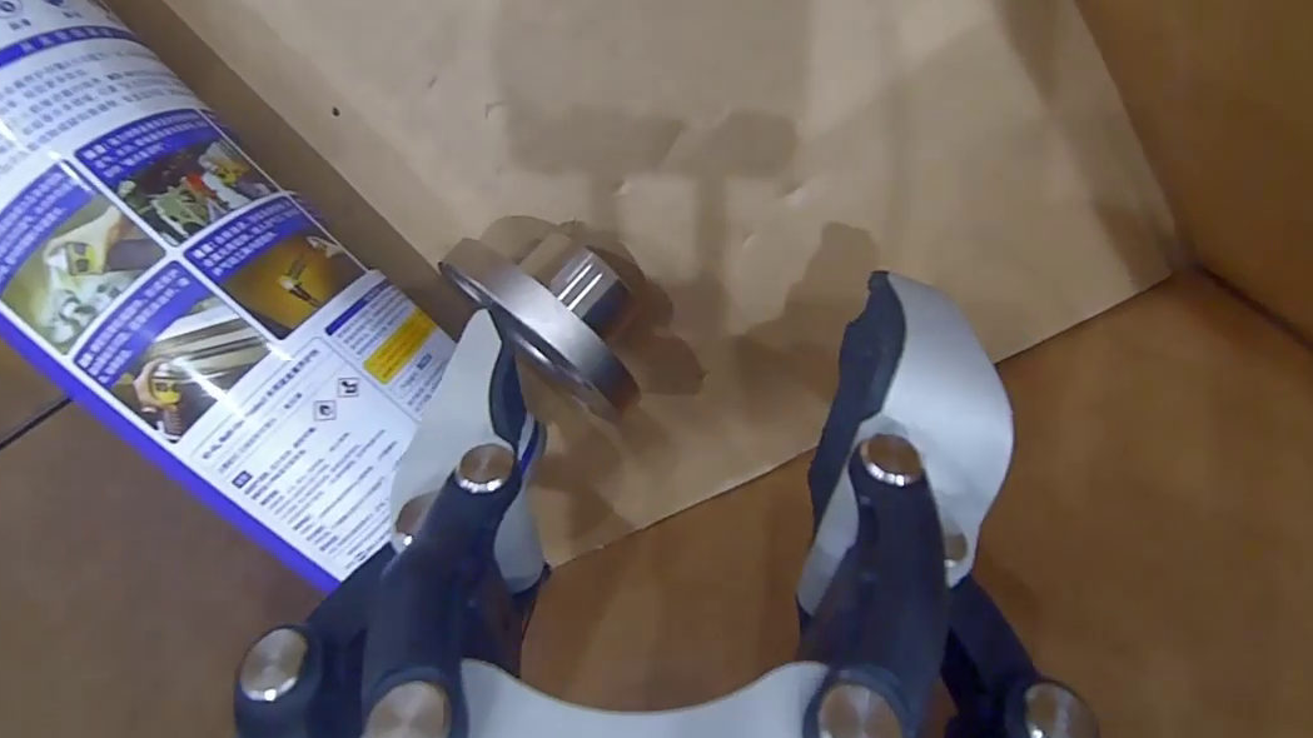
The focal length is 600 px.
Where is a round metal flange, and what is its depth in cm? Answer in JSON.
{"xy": [562, 300], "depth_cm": 12.7}
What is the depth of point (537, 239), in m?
0.15
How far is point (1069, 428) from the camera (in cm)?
12.6
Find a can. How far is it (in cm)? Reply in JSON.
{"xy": [56, 176], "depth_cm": 10.0}
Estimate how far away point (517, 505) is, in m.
0.09
